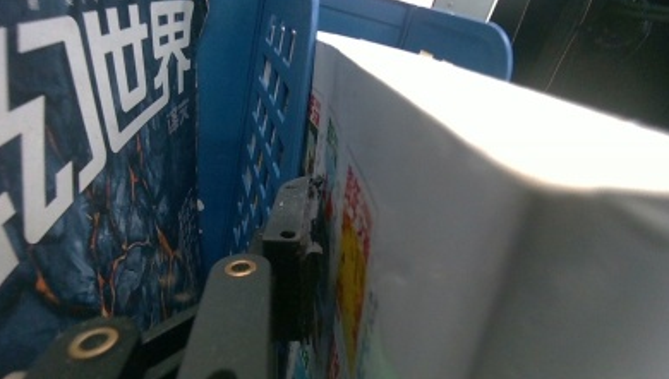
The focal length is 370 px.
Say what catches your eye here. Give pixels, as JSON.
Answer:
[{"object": "magazine", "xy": [441, 239]}]

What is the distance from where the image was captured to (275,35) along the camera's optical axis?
6.09 inches

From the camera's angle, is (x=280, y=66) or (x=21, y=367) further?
(x=280, y=66)

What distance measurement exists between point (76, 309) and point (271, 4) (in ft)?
0.46

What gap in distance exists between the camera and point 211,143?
20.8 cm

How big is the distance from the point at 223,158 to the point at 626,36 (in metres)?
1.56

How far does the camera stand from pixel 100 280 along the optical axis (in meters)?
0.10

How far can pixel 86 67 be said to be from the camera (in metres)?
0.09

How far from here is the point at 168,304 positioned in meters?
0.17

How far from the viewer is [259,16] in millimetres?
180

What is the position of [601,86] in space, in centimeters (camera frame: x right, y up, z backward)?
(95.5, 36.9, -134.1)

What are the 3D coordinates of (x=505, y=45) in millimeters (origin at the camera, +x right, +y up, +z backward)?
(68, 58, -149)

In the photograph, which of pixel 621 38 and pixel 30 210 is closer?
pixel 30 210

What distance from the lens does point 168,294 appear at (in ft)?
0.55

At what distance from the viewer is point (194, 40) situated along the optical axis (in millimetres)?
174

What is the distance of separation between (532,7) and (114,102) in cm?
150.7

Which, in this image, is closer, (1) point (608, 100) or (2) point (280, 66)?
(2) point (280, 66)
